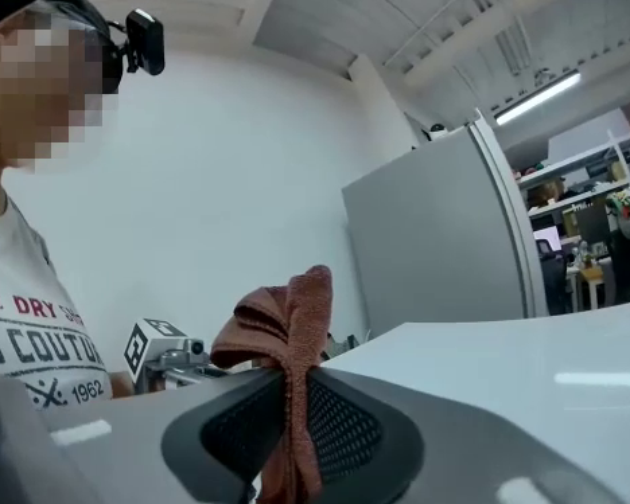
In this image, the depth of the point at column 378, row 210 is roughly 70.8 centimeters.
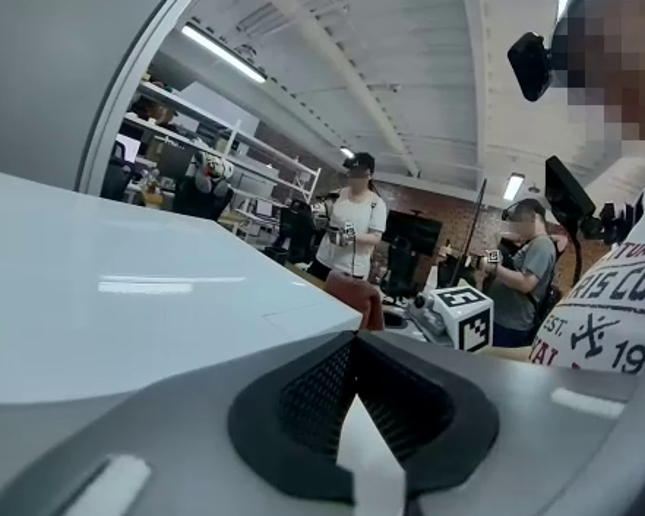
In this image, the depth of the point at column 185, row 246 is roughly 21.8 centimeters.
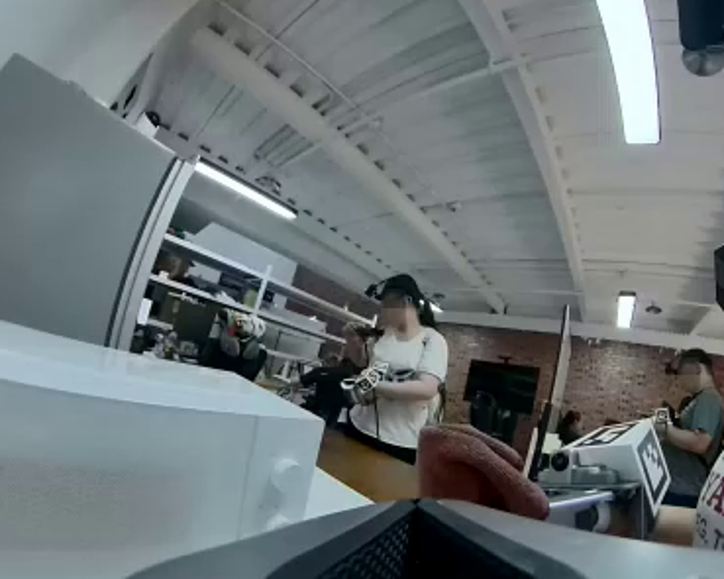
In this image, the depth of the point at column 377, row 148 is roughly 267.7 centimeters.
